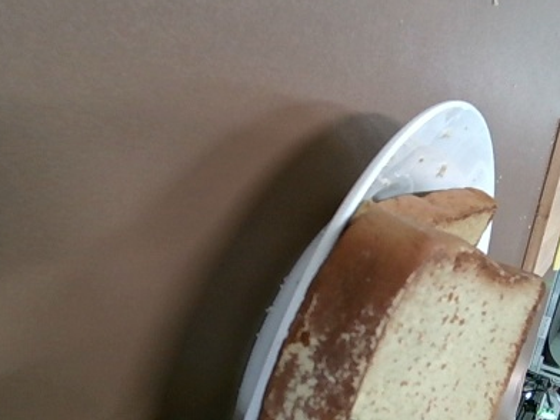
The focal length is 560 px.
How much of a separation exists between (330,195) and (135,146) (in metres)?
0.093

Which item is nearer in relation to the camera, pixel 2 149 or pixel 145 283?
pixel 2 149

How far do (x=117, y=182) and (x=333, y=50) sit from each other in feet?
0.295

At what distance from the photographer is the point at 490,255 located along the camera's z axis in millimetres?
499

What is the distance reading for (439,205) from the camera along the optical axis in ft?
0.651

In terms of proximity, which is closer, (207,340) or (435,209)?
(207,340)

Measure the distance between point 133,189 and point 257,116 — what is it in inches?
1.77

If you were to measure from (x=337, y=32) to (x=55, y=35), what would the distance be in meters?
0.100

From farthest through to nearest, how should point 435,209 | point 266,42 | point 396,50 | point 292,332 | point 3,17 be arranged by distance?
point 396,50 > point 435,209 > point 266,42 > point 292,332 > point 3,17

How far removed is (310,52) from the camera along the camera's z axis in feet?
0.546

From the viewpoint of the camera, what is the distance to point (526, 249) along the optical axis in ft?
2.277

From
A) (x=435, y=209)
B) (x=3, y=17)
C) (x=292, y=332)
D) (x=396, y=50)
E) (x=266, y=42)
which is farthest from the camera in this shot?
(x=396, y=50)

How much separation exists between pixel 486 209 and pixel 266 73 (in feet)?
0.398

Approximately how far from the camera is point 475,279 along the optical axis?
0.533ft

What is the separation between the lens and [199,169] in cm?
13.8

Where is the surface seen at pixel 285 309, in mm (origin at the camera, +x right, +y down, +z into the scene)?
(1, 21, 119)

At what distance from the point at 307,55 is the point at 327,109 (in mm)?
23

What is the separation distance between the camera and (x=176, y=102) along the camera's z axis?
0.414ft

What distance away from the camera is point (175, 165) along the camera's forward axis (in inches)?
5.13

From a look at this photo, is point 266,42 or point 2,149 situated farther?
point 266,42

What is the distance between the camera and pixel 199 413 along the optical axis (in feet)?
0.532

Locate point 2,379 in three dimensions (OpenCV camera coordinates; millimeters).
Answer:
(-52, 32, 105)

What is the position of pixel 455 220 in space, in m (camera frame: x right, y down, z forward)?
(0.063, 0.004, 0.196)
